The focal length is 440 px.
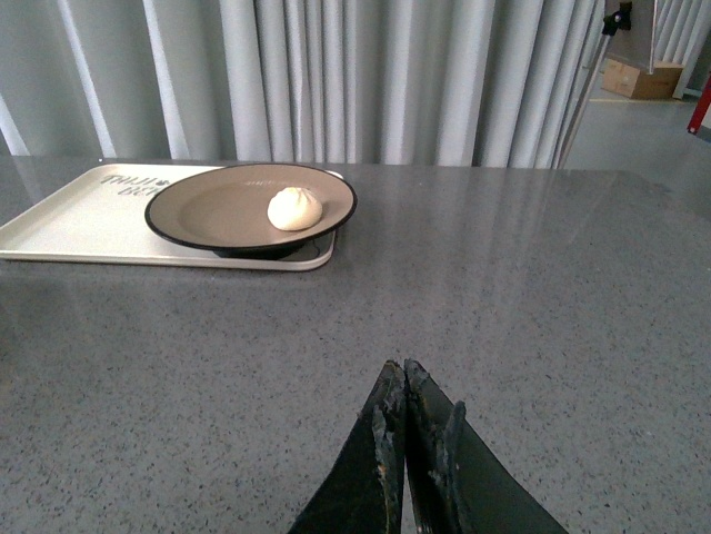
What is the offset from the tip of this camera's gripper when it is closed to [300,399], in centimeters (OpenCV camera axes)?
(-4.7, 6.7, 20.9)

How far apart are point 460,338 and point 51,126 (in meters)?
0.750

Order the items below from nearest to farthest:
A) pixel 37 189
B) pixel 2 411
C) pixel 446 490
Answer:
pixel 446 490 < pixel 2 411 < pixel 37 189

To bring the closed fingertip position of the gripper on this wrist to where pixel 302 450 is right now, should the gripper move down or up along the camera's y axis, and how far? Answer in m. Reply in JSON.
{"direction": "down", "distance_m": 0.089}

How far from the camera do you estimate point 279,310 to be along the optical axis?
39.4cm

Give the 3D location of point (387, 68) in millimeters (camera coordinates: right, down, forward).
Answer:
(48, -315, 680)

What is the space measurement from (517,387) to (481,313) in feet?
0.295

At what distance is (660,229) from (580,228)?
101 millimetres

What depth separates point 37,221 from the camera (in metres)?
0.528

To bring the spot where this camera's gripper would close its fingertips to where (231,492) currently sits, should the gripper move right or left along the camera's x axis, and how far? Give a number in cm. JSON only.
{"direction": "left", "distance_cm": 7.9}

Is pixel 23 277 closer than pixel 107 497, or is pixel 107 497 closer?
pixel 107 497

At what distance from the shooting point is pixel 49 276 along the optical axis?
434 millimetres

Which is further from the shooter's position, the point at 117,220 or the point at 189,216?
the point at 117,220

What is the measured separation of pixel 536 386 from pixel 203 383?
24.4 centimetres

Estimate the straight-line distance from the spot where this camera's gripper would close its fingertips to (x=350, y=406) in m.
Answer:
0.218

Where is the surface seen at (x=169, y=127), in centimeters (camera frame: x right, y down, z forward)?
(-29.8, -23.1, 70.0)

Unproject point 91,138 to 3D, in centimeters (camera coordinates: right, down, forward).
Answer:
(-45.0, -22.8, 74.6)

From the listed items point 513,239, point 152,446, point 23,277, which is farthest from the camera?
point 513,239

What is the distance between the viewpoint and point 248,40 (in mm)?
634

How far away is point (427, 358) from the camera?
1.144 ft

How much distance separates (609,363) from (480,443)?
13.05 inches

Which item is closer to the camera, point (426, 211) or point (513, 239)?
point (513, 239)

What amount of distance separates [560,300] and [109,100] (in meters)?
0.691

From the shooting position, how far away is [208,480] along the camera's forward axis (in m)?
0.258

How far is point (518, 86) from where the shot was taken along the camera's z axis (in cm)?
67.7

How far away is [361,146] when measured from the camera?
74.1cm

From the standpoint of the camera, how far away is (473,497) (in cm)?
6.1
